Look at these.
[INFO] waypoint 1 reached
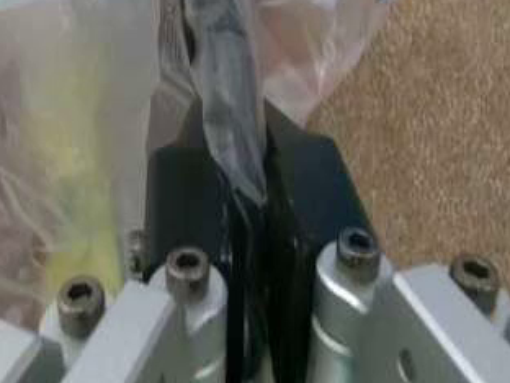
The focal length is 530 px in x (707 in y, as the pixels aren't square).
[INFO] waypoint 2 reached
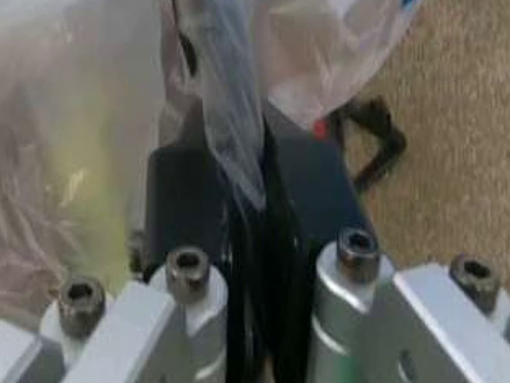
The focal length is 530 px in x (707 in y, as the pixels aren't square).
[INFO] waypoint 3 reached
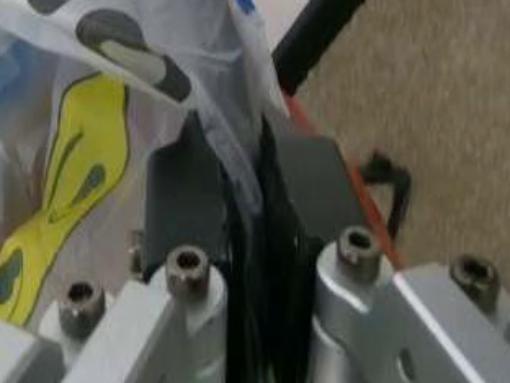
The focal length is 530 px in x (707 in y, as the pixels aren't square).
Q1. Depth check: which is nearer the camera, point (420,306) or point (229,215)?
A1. point (420,306)

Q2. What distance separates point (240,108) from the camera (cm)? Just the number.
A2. 11.3

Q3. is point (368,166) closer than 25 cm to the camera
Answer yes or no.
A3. no

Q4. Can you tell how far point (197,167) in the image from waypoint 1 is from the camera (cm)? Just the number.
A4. 10.6

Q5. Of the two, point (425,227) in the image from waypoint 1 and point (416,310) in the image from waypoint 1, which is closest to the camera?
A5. point (416,310) in the image from waypoint 1

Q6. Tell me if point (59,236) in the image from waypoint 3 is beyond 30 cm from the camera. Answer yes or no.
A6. no

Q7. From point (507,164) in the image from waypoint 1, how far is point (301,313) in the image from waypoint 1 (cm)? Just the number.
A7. 26.5

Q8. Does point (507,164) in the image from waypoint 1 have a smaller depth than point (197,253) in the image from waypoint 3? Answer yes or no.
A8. no

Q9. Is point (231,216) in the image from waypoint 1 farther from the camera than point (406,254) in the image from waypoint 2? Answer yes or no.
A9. no

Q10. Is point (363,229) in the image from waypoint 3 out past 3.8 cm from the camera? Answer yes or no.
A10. yes

